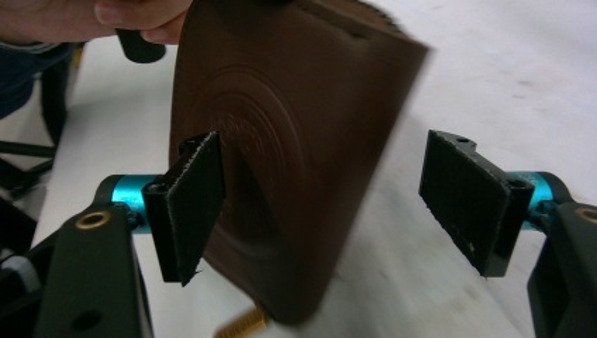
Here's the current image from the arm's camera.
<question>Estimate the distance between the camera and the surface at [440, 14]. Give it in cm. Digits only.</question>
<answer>21.0</answer>
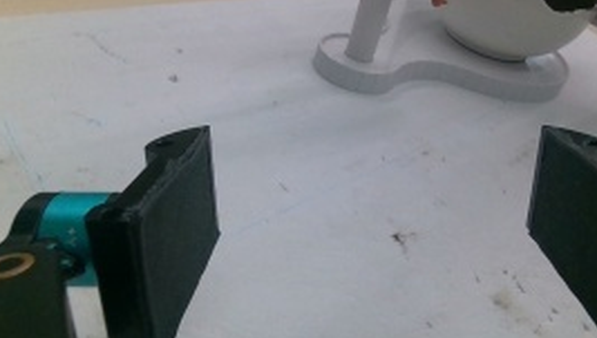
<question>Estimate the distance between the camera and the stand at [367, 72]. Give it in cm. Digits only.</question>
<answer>31.3</answer>
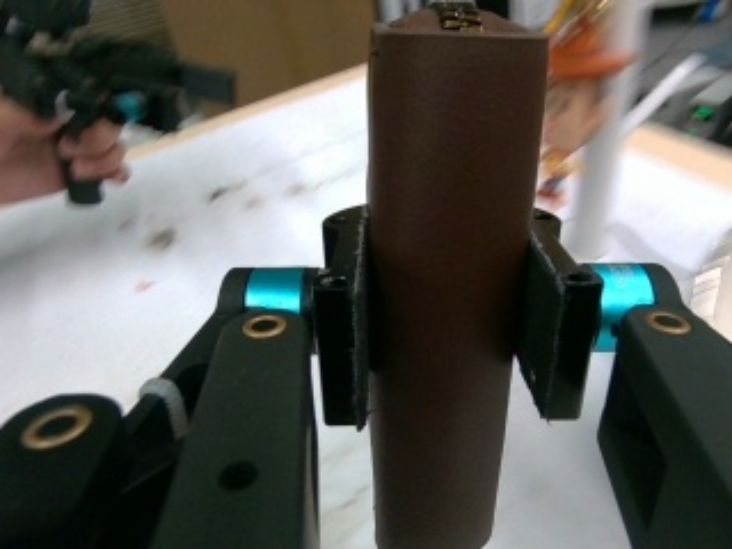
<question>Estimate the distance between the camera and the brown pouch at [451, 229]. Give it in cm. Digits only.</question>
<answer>8.6</answer>
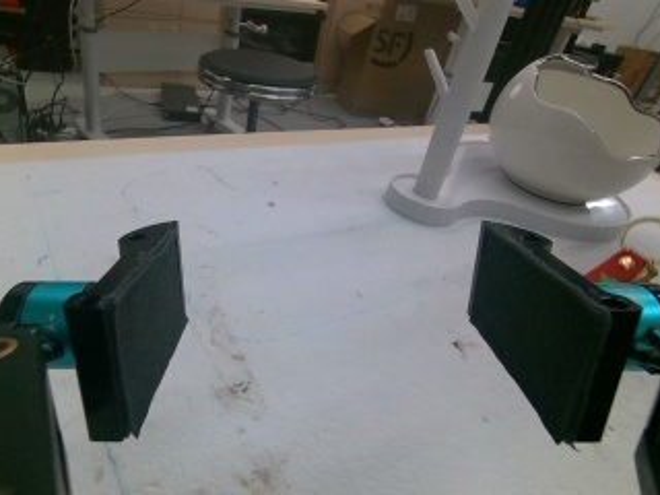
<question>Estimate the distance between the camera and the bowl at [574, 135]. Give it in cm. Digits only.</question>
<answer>35.3</answer>
